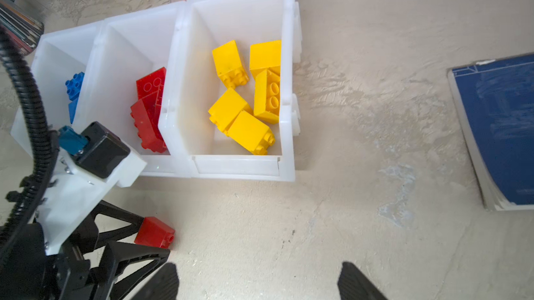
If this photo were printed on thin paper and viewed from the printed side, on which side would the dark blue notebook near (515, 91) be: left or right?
right
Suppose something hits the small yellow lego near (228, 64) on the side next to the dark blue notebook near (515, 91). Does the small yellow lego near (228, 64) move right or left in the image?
left
